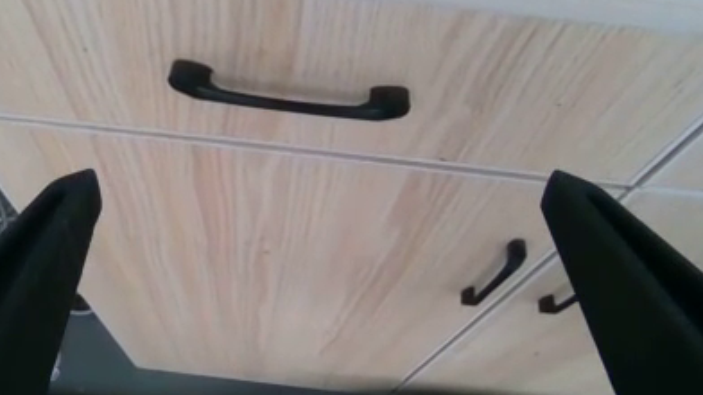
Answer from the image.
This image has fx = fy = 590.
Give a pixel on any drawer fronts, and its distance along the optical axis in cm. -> column 302, row 219, 42.7 centimetres
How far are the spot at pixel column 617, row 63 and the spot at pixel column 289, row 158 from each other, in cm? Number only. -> 17.7
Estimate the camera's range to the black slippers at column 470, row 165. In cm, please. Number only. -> no black slippers in view
